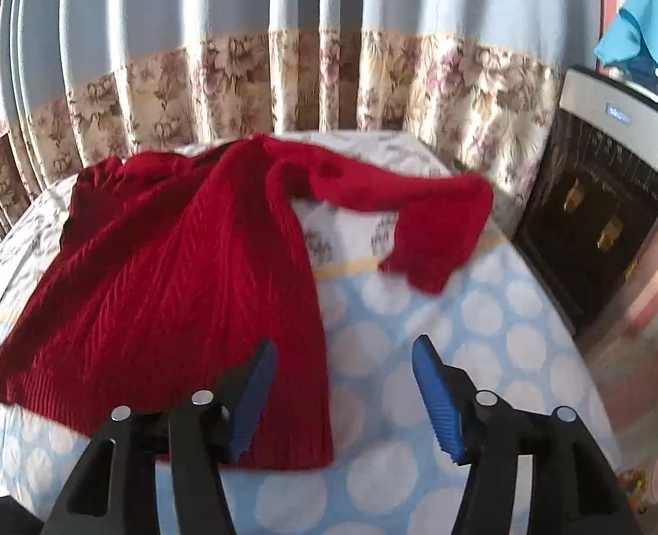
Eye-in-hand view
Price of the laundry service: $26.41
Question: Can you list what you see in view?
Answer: I see a red knitted sweater, a table with a blue and white spotted cover, a curtain with a floral band, a dark appliance-like object with a silver top, a bit of blue cloth and two gripper jaws.

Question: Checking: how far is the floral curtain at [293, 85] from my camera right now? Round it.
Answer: 24 inches

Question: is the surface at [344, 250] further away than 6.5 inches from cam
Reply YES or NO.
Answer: YES

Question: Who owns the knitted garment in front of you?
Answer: I can't tell from the photo who owns it.

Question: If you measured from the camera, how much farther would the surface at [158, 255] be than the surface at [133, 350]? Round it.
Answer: 3 inches

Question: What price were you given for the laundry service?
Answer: The laundry service price is $26.41.

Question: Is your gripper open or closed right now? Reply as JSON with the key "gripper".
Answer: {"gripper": "open"}

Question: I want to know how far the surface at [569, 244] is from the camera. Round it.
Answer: 21 inches

